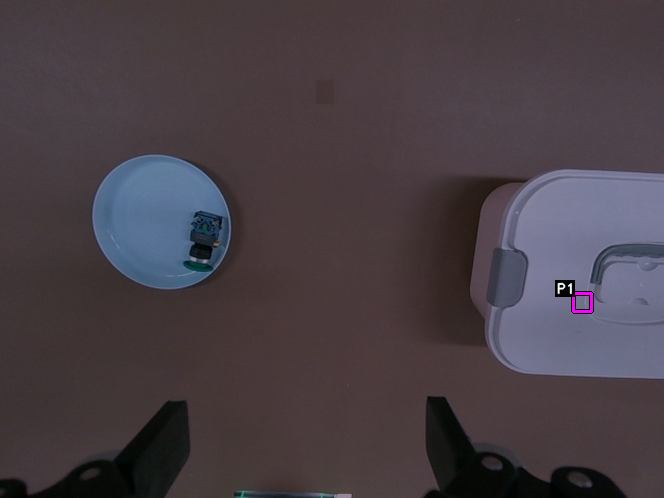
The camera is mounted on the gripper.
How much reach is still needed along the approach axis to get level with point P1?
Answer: 28.2cm
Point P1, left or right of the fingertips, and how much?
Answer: 28.6cm right
